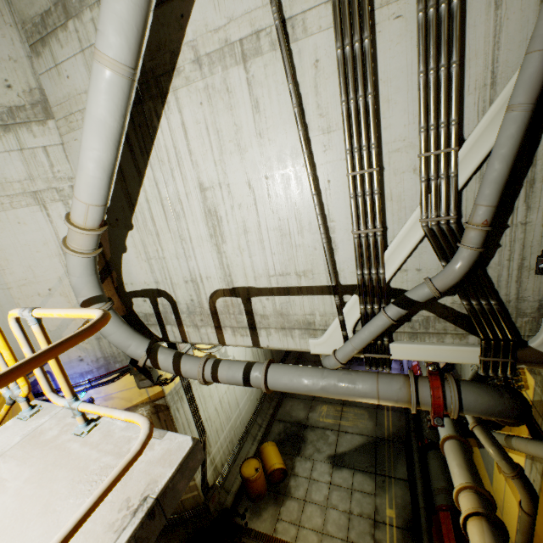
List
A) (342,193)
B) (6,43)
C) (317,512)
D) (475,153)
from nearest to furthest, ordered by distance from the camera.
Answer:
(475,153), (342,193), (6,43), (317,512)

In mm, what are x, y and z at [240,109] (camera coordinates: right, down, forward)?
(-481, -2525, 4219)

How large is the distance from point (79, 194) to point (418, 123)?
16.4 feet

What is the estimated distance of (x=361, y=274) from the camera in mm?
4281

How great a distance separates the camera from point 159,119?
4.76 meters

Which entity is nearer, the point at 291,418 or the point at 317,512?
the point at 317,512

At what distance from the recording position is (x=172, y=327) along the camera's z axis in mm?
6434

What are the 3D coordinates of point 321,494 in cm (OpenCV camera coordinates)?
(176, 777, 947)

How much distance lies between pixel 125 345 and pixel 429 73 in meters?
6.86

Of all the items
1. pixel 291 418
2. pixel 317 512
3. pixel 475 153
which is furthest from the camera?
pixel 291 418

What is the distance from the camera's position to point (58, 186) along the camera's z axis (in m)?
5.87

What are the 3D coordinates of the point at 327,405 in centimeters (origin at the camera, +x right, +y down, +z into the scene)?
(268, 648, 1309)

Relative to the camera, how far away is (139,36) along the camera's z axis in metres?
3.37

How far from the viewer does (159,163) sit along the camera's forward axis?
5.06m

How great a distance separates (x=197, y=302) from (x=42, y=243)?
147 inches

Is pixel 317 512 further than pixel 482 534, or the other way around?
pixel 317 512

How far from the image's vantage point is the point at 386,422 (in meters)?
11.7

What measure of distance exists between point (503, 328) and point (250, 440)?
436 inches

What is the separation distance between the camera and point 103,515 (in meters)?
1.90

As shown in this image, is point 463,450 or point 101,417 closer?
point 101,417

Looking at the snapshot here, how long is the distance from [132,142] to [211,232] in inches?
87.8

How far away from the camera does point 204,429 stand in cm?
910

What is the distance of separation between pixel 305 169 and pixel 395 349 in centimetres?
328
